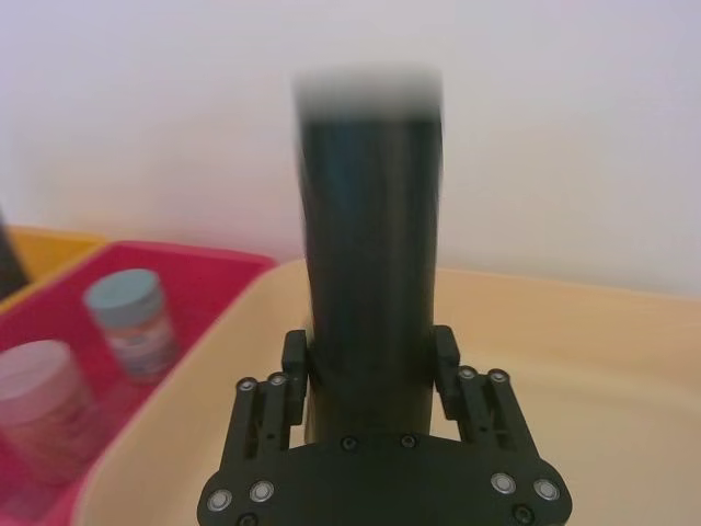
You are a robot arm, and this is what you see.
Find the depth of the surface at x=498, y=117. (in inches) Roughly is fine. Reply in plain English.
11 in.

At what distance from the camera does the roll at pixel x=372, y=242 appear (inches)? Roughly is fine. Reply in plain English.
Looks like 5 in.

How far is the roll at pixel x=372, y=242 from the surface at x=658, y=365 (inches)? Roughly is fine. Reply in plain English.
Close to 11 in.

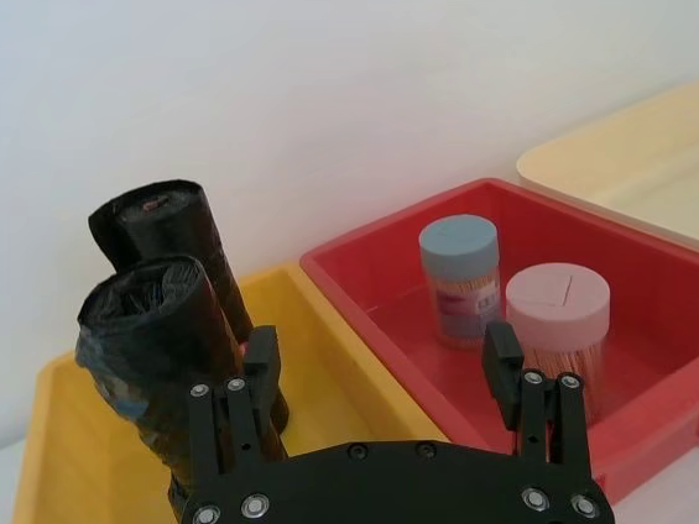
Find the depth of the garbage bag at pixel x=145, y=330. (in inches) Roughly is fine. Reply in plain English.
6 in.

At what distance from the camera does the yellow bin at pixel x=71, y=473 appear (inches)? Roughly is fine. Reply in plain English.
Looks like 11 in.

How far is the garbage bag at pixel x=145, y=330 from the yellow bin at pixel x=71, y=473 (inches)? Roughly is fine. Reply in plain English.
Close to 7 in.

